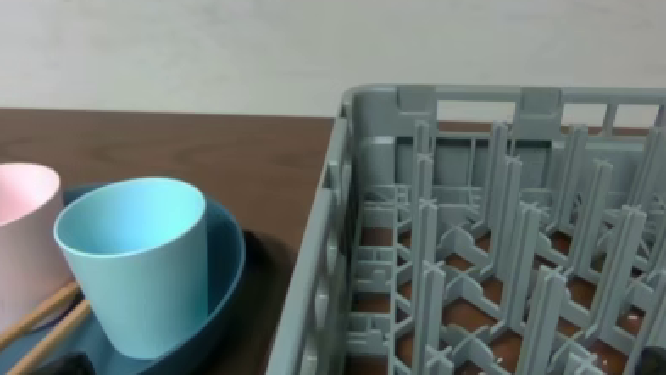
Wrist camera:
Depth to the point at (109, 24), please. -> 606 mm
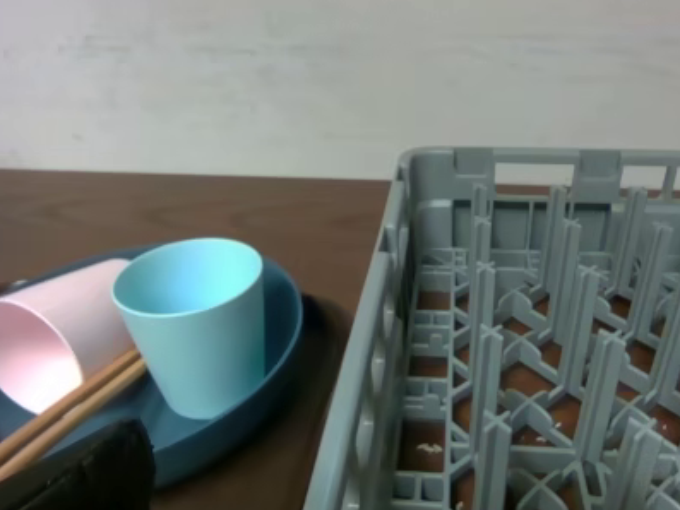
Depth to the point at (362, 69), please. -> 566 mm
